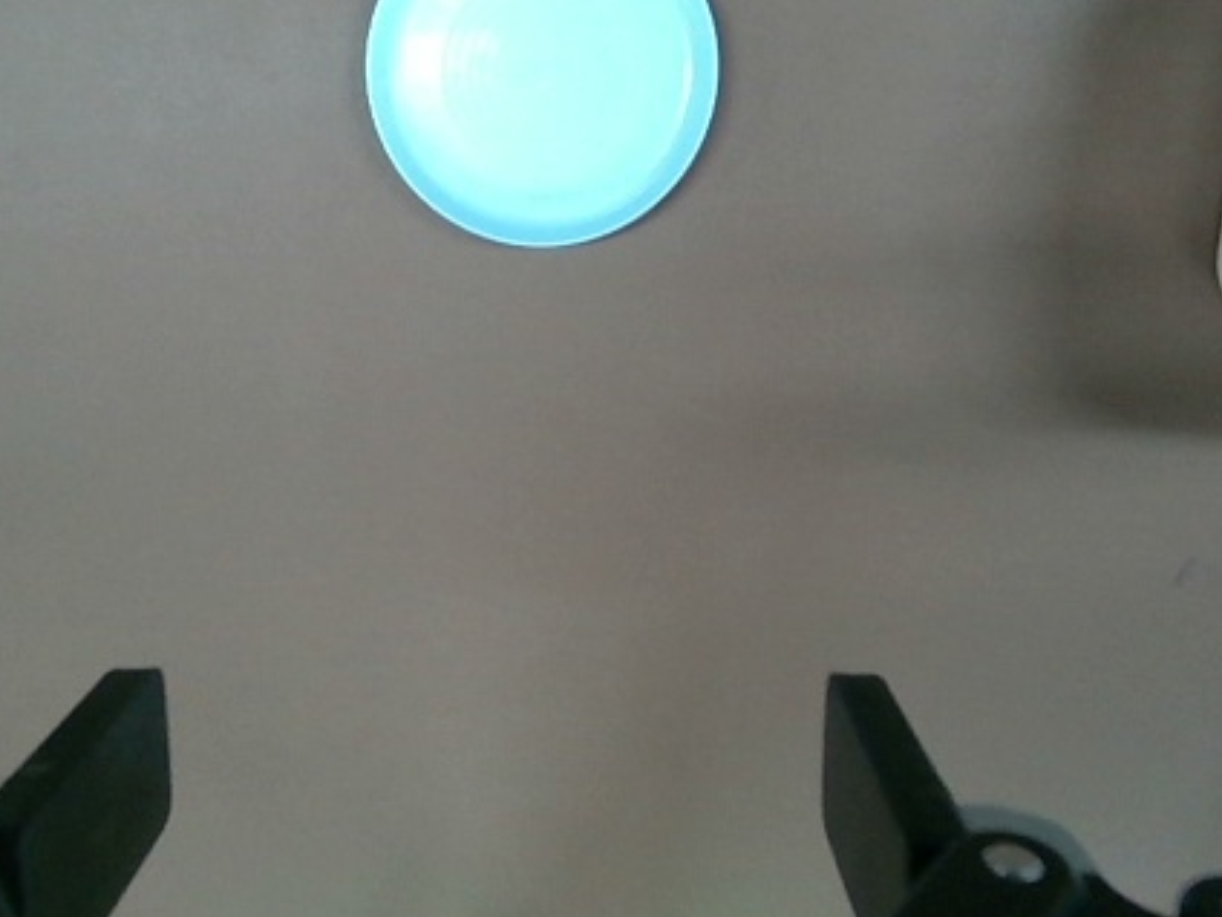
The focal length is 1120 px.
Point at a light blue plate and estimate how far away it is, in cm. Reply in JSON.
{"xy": [540, 59], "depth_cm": 59.6}
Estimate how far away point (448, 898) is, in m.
0.689
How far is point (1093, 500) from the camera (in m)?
0.630
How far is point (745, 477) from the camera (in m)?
0.637
